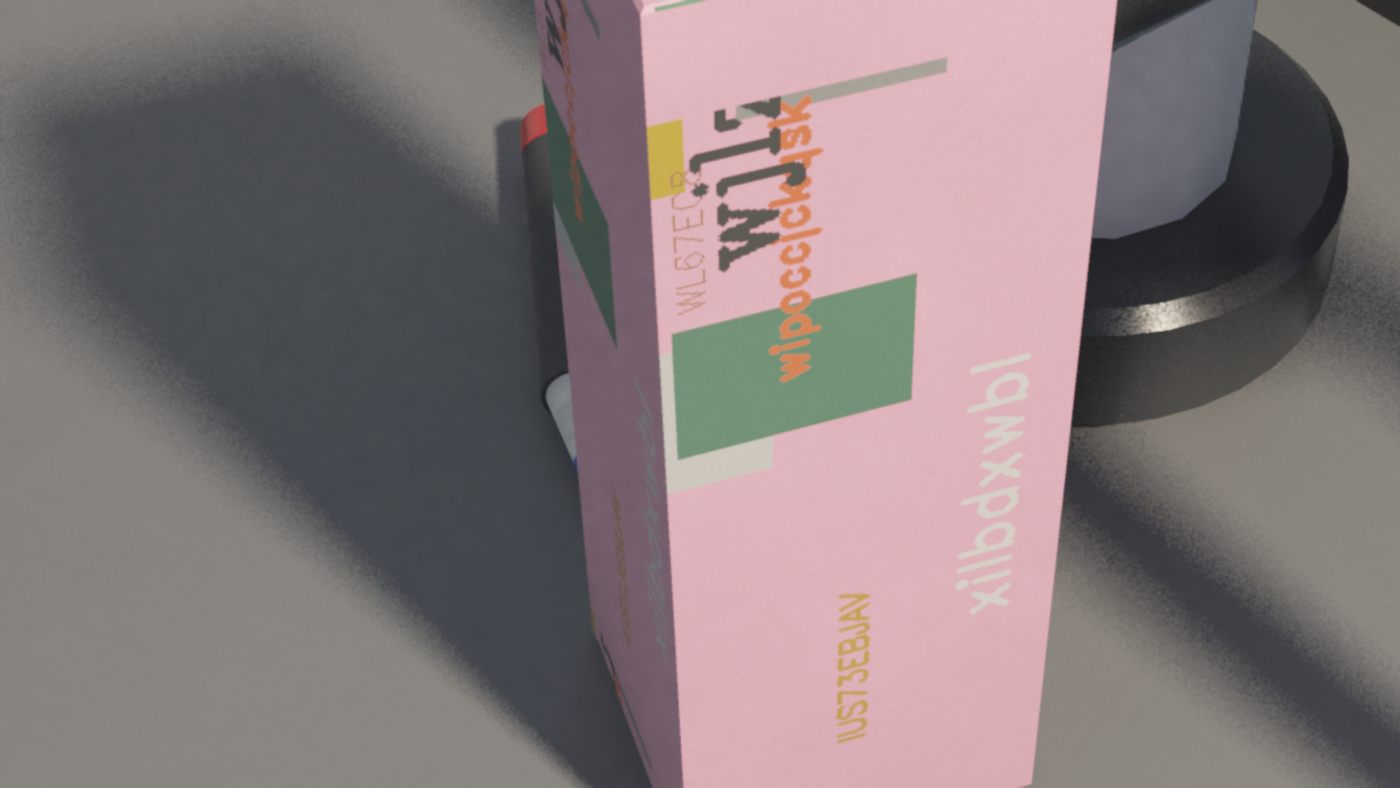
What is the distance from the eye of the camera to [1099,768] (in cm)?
50.4

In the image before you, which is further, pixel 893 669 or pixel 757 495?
pixel 893 669

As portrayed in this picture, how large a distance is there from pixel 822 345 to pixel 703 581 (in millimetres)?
52

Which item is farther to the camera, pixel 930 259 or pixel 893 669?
pixel 893 669

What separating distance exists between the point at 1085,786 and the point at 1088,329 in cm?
9.7

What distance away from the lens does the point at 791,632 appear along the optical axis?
1.456 feet

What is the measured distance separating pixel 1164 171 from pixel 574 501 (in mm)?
142

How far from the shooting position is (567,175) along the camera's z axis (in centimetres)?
42.6

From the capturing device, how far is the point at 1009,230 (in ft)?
1.284

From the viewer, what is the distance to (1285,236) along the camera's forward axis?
21.84 inches

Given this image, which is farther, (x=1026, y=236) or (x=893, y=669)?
(x=893, y=669)

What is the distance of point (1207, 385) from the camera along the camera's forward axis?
1.836 feet

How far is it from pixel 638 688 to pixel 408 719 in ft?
0.179

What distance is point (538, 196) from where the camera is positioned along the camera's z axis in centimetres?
60.0

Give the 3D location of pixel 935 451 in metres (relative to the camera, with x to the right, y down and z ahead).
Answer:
(0.038, 0.009, 0.422)

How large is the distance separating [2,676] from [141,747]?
0.036 m

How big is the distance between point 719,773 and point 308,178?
0.224 m

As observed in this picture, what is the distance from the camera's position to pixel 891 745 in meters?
0.477

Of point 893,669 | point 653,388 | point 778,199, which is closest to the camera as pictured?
point 778,199

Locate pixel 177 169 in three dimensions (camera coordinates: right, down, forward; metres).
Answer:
(-0.126, -0.054, 0.633)

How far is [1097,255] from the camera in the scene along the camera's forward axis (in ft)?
1.812

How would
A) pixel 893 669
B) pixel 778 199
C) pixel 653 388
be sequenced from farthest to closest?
pixel 893 669 > pixel 653 388 > pixel 778 199

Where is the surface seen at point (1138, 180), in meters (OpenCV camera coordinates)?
(0.091, -0.045, 0.546)
